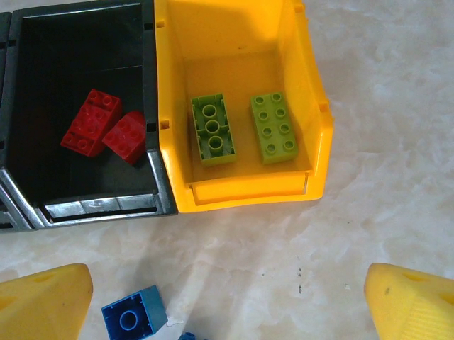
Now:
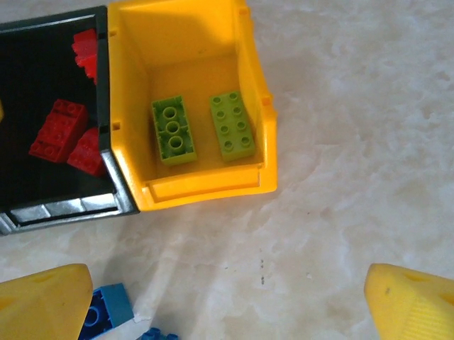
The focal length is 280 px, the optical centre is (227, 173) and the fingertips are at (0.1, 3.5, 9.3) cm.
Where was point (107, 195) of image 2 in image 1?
[147, 195]
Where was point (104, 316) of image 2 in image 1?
[142, 320]
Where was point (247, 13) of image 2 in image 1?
[303, 11]
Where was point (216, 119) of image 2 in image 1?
[258, 120]
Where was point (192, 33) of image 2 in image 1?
[236, 28]
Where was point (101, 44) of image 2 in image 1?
[148, 36]
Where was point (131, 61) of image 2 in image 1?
[175, 54]
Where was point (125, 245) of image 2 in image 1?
[158, 246]
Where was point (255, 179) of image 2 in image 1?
[301, 186]
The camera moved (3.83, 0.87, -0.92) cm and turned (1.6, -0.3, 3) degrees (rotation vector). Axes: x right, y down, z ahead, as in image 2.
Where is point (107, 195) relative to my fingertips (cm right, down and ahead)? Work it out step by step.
In image 1: (147, 195)
Lens distortion: small
Corrected for the turn = (147, 195) rotated by (-1.6, 0.3, -3) degrees = (150, 207)
Disparity in x = 150 − 107 = 43 px
Pixels from centre = 150 − 227 = -77 px
Depth = (focal length × move right − pixels from centre × move ahead) / disparity = (280 × 3.83 − (-77) × (-0.92)) / 43 = (1072.4 − 70.84) / 43 = 1001.56 / 43 = 23.3 cm
Right of the camera = (x − centre x) × depth / focal length = (107 − 227) × 23.3 / 280 = -10.0 cm
Down from the camera = (y − centre y) × depth / focal length = (195 − 173) × 23.3 / 280 = 1.8 cm
From the fingertips = (right, down, depth) − fingertips = (-10.0, 1.8, 23.3) − (0.1, 3.5, 9.3) = (-10.1, -1.7, 14.0) cm
If I closed now, would that point be between the fingertips? no
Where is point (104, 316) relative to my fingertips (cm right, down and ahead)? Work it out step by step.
In image 1: (142, 320)
Lens distortion: small
Corrected for the turn = (142, 320) rotated by (-1.6, 0.3, -3) degrees = (150, 334)
Disparity in x = 150 − 104 = 46 px
Pixels from centre = 150 − 227 = -77 px
Depth = (focal length × move right − pixels from centre × move ahead) / disparity = (280 × 3.83 − (-77) × (-0.92)) / 46 = (1072.4 − 70.84) / 46 = 1001.56 / 46 = 21.8 cm
Right of the camera ≈ -9.6 cm
Down from the camera ≈ 11.4 cm
From the fingertips = (right, down, depth) − fingertips = (-9.6, 11.4, 21.8) − (0.1, 3.5, 9.3) = (-9.7, 7.9, 12.5) cm
If I closed now, would that point be between the fingertips? no
